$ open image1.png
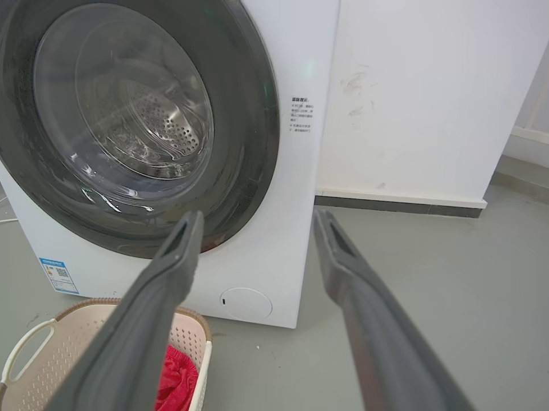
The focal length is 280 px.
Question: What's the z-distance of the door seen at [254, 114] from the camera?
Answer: Approximately 35.5 centimeters.

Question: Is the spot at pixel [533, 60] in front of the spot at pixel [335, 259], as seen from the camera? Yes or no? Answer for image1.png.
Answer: no

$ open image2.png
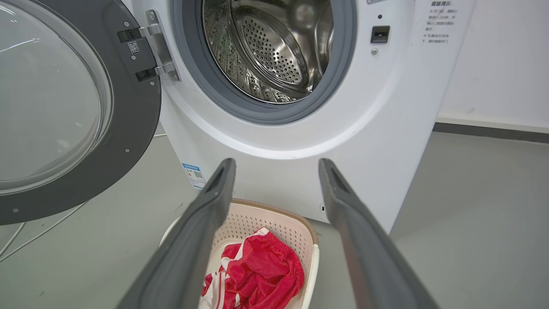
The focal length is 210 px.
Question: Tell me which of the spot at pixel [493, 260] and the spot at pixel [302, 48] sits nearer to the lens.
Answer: The spot at pixel [493, 260], it seems.

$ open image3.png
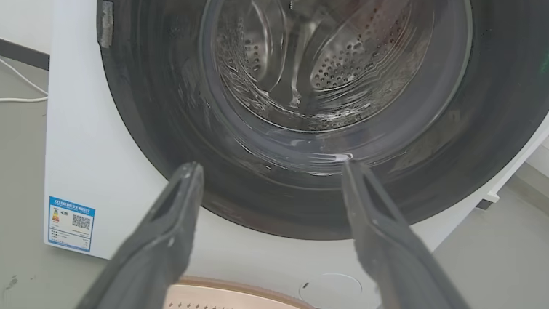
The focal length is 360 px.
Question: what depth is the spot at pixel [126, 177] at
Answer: Around 50.9 centimeters.

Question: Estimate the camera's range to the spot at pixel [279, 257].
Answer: The spot at pixel [279, 257] sits about 60.3 centimeters away.

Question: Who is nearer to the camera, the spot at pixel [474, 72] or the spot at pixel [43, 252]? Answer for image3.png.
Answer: It's the spot at pixel [474, 72].

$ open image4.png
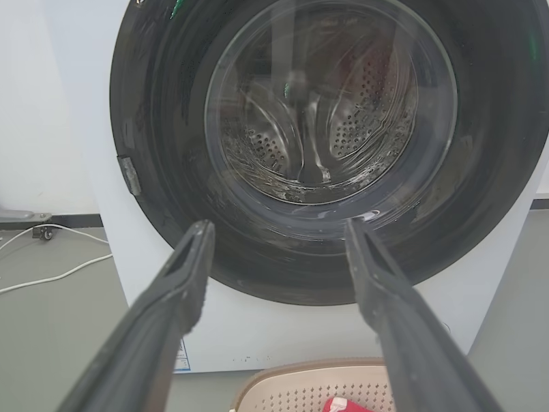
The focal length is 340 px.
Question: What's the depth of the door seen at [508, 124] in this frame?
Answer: 36.9 centimeters.

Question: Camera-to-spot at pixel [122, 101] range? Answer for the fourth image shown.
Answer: The camera is 35.6 centimeters from the spot at pixel [122, 101].

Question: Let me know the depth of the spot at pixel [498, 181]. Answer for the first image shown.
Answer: About 136.2 centimeters.

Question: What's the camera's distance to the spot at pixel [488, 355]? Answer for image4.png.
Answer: About 67.1 centimeters.

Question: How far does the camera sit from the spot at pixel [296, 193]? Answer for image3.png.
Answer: I'd say 48.8 centimeters.

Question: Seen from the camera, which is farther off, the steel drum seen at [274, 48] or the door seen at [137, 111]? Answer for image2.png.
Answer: The steel drum is deeper.

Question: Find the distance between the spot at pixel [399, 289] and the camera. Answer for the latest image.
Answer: I'd estimate 6.8 centimeters.

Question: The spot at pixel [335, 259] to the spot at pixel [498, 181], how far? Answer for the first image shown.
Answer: approx 162.9 centimeters

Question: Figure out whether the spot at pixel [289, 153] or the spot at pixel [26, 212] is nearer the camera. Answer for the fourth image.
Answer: The spot at pixel [289, 153] is closer.

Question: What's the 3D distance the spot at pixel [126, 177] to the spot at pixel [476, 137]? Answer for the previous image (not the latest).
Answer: approx 46.4 centimeters

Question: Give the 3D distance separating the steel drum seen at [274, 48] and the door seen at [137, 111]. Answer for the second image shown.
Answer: About 49.4 centimeters.

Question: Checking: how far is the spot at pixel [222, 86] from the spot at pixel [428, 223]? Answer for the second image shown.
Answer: My estimate is 65.2 centimeters.

